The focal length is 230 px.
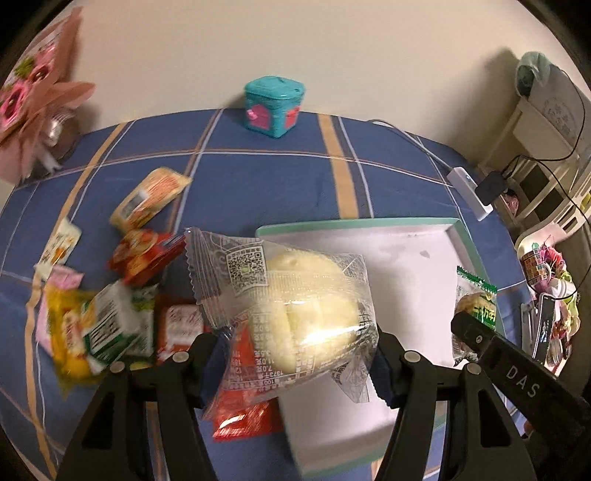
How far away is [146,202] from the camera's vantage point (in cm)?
20.3

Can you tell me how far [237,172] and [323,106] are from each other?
25.5 centimetres

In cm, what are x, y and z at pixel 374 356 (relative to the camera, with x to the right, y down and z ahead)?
(3.2, 4.1, 8.2)

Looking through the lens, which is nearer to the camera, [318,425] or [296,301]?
[296,301]

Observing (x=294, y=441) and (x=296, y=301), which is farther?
(x=294, y=441)

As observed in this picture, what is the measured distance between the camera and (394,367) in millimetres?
69

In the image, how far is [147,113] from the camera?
333mm

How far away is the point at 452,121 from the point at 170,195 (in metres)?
0.614

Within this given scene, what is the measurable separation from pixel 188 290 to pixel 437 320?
275 millimetres

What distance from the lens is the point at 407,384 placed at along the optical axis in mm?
61

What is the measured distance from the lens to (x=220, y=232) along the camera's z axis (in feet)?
0.772

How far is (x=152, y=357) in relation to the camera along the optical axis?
0.148 m

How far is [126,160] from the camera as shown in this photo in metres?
0.272

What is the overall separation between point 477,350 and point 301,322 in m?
0.131

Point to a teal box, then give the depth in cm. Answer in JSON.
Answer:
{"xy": [273, 106], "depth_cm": 27.7}

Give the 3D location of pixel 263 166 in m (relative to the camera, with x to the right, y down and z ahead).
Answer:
(-0.042, -0.120, 0.292)

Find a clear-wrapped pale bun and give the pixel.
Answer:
(296, 307)

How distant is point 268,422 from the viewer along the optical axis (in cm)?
14.8

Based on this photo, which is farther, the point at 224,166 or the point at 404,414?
the point at 224,166

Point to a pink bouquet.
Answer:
(33, 100)
